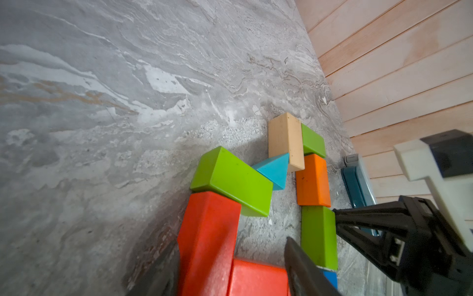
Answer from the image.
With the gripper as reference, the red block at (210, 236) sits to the left.
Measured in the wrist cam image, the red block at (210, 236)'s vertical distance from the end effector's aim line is 0.4 centimeters up.
